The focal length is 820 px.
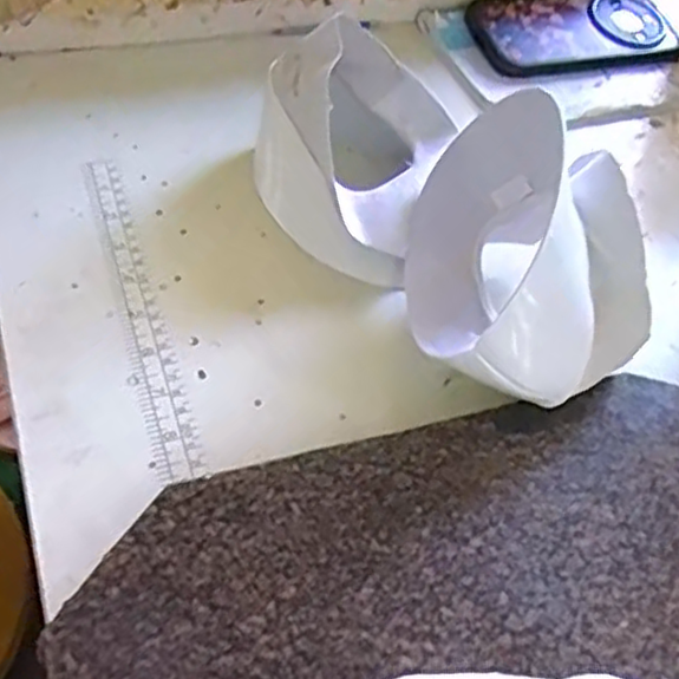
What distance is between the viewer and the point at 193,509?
336 mm

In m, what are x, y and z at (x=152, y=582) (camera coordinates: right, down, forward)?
(-0.071, 0.093, 0.314)

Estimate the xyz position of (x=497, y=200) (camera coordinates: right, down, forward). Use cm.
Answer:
(8.4, -7.4, 43.2)

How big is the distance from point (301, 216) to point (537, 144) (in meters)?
0.139

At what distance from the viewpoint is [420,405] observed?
407 millimetres

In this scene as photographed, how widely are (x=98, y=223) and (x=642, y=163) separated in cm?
36.6

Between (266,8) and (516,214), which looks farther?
(266,8)

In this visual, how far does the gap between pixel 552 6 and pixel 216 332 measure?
42.4 cm

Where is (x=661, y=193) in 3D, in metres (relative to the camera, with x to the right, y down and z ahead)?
(0.217, -0.098, 0.549)

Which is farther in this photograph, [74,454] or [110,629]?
[74,454]

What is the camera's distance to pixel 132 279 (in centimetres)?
43.5

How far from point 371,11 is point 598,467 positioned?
0.417 m

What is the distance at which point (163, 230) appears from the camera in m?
0.463

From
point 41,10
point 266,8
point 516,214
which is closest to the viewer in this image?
point 516,214

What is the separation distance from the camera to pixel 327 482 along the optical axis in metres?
0.352

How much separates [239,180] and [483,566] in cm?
27.6

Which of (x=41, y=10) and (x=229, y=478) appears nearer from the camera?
(x=229, y=478)

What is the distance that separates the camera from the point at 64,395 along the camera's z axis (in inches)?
15.05

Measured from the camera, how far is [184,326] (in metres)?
0.418

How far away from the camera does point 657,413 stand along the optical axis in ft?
1.320

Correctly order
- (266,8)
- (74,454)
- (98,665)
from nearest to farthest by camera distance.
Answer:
(98,665) → (74,454) → (266,8)

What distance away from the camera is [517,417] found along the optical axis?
38.8 centimetres
